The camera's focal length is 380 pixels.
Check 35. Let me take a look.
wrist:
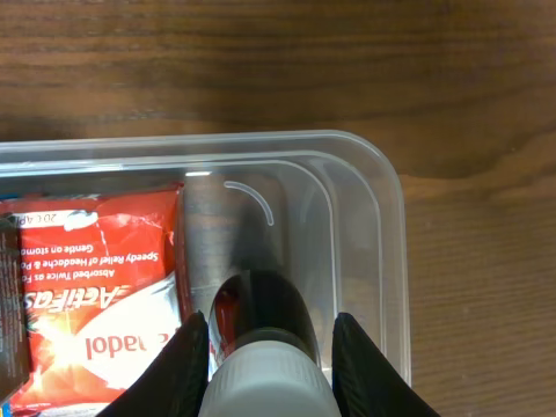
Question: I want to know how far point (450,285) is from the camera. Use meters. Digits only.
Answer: 0.211

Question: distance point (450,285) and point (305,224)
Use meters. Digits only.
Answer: 0.091

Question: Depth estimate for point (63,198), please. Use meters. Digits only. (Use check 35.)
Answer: 0.142

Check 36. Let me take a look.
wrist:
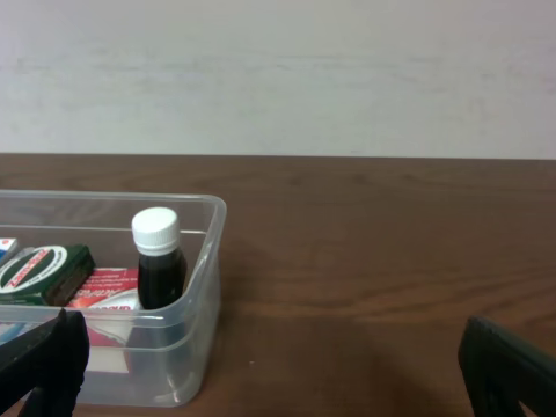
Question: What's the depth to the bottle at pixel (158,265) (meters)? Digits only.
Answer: 0.242

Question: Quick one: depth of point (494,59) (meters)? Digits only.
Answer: 0.525

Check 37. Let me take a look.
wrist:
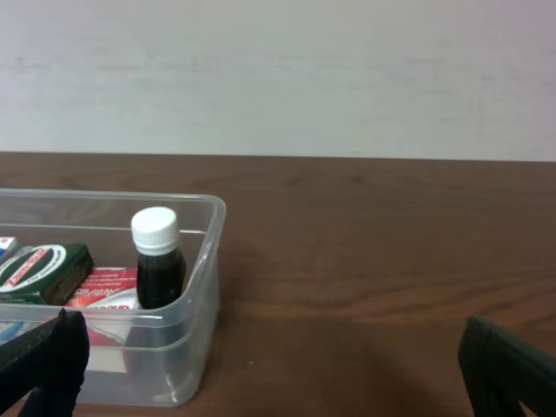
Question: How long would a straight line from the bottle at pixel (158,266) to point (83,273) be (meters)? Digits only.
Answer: 0.102

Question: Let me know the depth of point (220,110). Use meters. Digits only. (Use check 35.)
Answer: 0.180

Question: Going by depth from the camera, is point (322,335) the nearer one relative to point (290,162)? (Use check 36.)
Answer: Yep

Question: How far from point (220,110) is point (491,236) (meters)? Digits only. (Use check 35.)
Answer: 0.164

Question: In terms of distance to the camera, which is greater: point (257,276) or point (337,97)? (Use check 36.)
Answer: point (337,97)

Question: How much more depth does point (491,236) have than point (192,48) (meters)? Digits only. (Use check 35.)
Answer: 0.037

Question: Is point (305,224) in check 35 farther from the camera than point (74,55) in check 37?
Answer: Nope

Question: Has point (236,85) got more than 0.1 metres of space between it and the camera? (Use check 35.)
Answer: Yep

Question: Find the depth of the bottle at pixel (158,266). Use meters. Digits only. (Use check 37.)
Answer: 0.242

